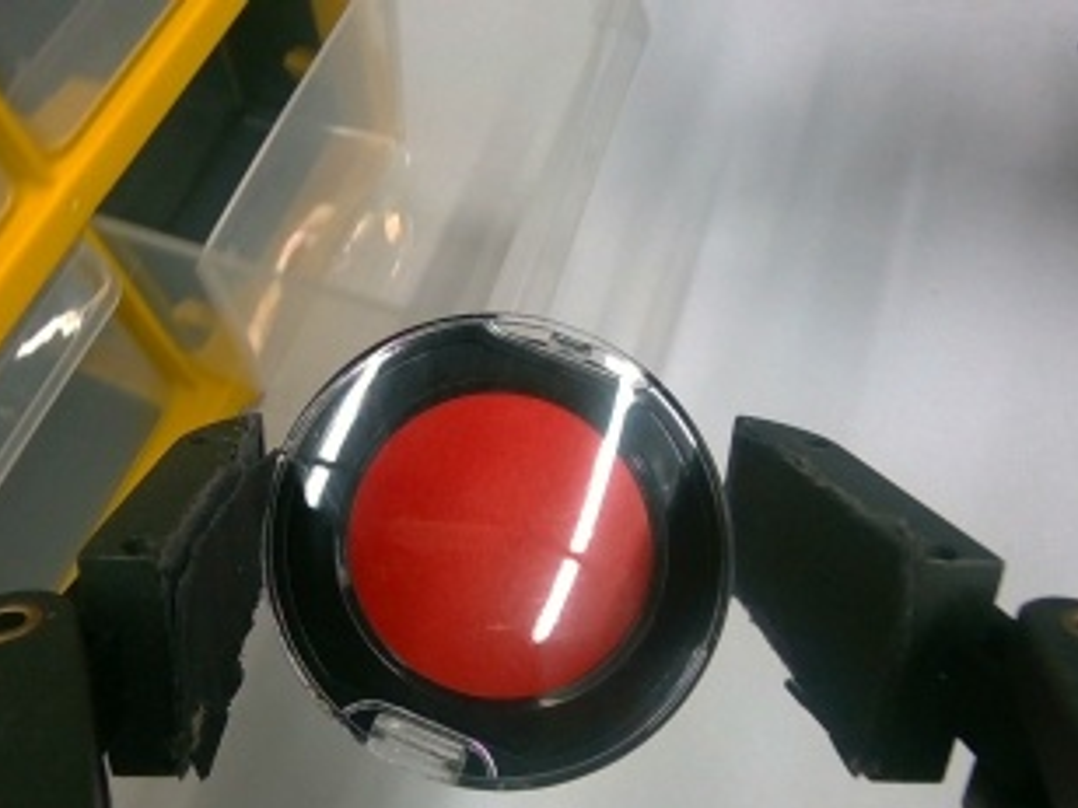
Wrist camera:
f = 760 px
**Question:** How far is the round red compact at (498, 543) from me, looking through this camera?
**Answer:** about 8.6 cm

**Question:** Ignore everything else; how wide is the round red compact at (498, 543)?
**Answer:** about 5.3 cm

